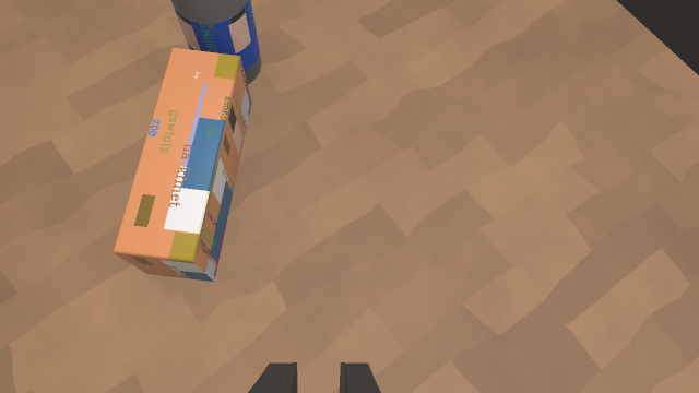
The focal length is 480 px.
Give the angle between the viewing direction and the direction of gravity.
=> about 21°
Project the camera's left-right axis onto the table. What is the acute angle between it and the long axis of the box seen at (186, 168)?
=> about 84°
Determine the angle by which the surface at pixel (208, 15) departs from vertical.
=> about 0°
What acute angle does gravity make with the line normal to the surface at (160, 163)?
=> about 0°
